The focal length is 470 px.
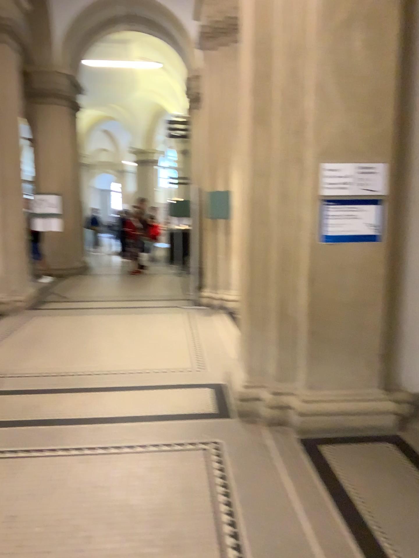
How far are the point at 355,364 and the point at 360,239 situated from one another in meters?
0.86

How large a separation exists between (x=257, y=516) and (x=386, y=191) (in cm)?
213

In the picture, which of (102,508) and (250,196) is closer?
(102,508)

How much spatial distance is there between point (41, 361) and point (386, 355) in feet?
10.4

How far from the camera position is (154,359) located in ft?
15.3

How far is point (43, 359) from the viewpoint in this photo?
4.60m

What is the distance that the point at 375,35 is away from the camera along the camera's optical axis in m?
2.91

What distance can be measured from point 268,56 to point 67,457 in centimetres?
291

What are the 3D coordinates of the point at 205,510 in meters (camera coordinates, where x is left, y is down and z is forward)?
(0.03, 1.18, 2.36)

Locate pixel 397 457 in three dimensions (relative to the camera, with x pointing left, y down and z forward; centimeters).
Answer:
(-115, 111, 287)

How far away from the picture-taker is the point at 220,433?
10.4 ft

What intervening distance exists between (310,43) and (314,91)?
30 centimetres

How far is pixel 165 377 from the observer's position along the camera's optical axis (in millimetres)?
4305

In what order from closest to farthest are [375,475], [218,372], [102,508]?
[102,508]
[375,475]
[218,372]

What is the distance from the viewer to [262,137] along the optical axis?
3.22 metres

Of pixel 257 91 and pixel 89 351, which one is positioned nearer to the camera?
pixel 257 91

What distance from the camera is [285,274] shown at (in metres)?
3.23

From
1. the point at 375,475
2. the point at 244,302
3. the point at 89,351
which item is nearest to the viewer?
the point at 375,475

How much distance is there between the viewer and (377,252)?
311 cm

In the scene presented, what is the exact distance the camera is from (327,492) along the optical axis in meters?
2.50

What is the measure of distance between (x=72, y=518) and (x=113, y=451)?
2.19 ft

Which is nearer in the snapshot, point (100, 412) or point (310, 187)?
point (310, 187)

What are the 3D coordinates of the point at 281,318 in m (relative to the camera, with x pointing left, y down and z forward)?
(-0.50, 0.29, 3.30)
